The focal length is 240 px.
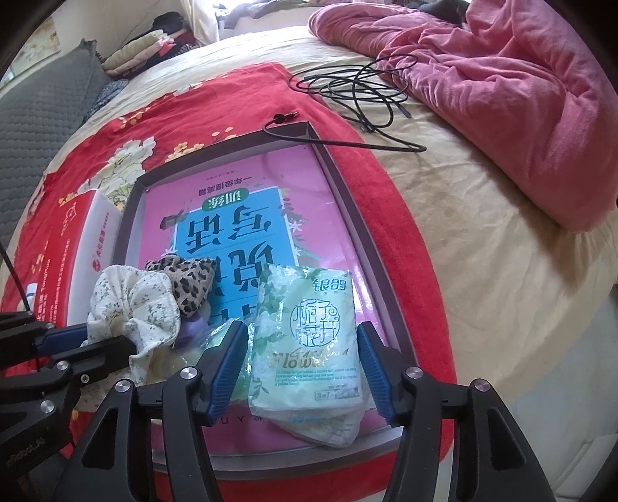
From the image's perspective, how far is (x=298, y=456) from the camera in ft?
0.381

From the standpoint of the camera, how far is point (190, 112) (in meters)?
0.367

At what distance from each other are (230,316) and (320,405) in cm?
10.3

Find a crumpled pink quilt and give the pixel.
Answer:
[522, 97]

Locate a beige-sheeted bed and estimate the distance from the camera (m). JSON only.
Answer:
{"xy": [483, 270], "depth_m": 0.174}

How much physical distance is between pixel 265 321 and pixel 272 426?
87mm

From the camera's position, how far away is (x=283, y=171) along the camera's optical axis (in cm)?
23.7

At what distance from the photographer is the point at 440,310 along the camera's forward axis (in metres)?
0.154

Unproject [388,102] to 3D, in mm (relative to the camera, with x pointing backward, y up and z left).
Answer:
(-294, 255, -132)

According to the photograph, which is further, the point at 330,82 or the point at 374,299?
the point at 330,82

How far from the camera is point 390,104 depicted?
0.319m

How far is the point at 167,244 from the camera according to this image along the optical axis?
212 mm

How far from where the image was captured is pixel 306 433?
113 mm

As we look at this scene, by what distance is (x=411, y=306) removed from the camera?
0.514ft

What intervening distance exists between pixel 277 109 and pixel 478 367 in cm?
41.7

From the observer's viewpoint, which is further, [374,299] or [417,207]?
[417,207]

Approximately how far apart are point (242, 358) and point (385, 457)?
4.94 inches

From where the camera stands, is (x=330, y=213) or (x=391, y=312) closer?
(x=391, y=312)

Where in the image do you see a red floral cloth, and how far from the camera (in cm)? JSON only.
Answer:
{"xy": [216, 100], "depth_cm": 37.4}

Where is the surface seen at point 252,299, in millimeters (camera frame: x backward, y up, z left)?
(-177, -27, 39)

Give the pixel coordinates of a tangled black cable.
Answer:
(359,89)
